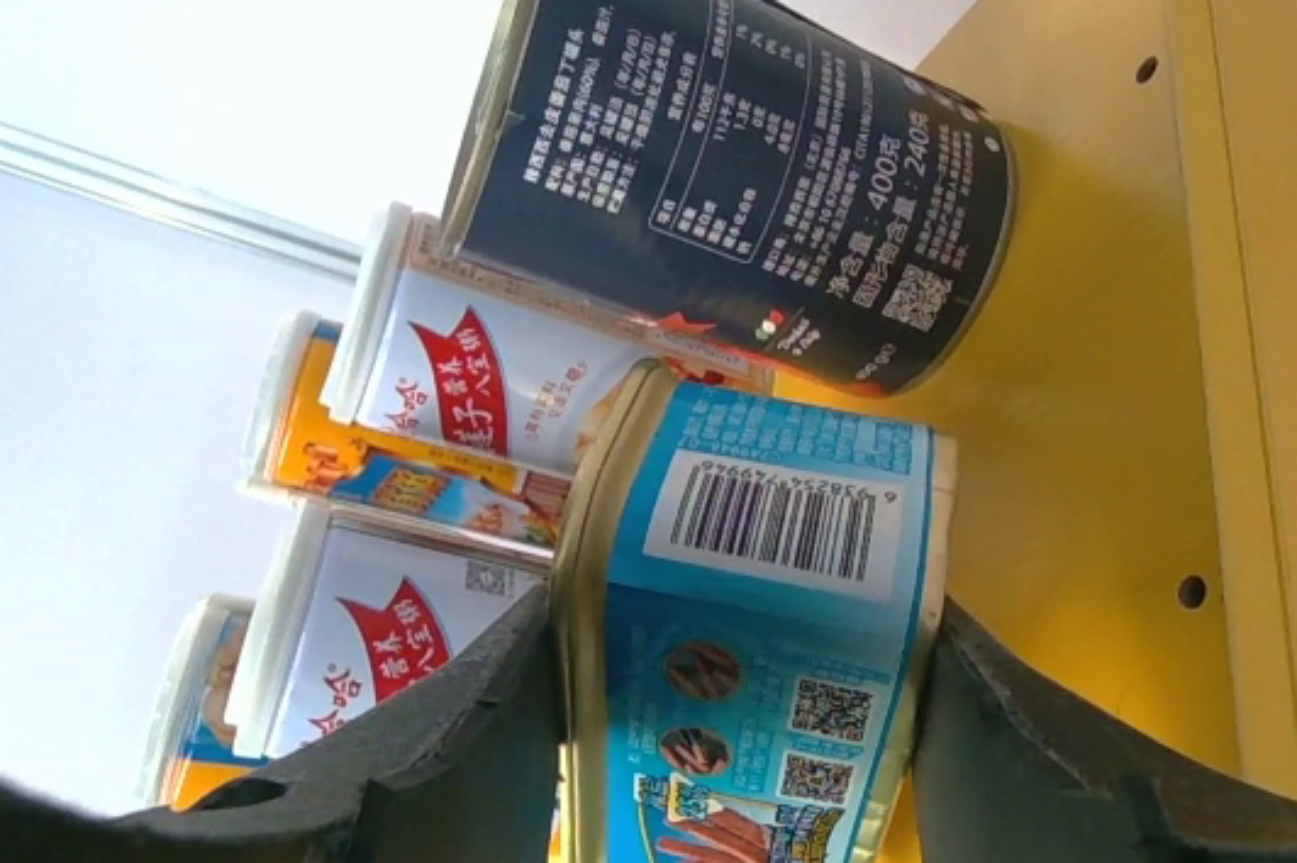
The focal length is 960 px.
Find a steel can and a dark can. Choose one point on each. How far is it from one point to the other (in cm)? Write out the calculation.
Steel can: pixel (749, 578), depth: about 12.4 cm
Dark can: pixel (683, 154), depth: about 17.4 cm
Difference across the image: about 7.4 cm
Depth difference = 17.4 - 12.4 = 5.0 cm
Straight-line distance = sqrt(difference across the image^2 + depth difference^2) = sqrt(7.4^2 + 5.0^2) = 8.9 cm
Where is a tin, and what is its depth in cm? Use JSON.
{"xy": [418, 483], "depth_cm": 35.1}
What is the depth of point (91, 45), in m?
0.687
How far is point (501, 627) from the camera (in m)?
0.122
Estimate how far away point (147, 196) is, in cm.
83.6
